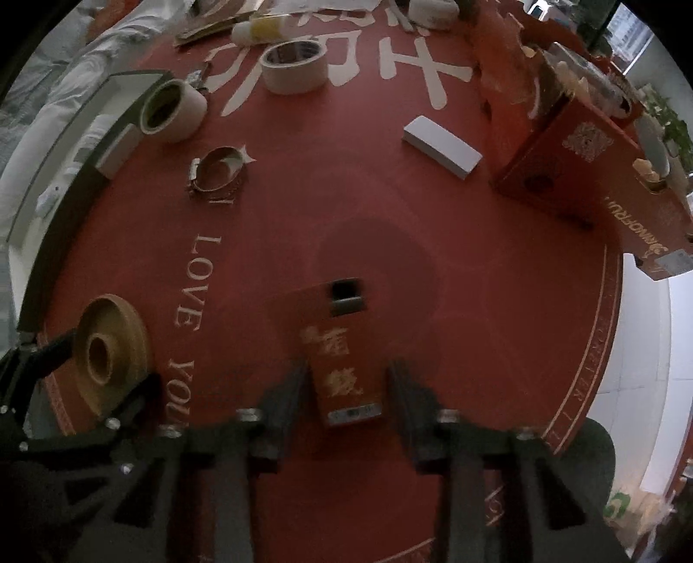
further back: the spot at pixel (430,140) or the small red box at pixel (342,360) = spot at pixel (430,140)
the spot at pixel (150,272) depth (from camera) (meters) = 0.136
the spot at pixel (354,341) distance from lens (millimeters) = 119
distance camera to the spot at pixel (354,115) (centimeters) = 15.5
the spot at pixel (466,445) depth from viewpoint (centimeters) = 6.7
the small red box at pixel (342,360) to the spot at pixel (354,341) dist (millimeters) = 10
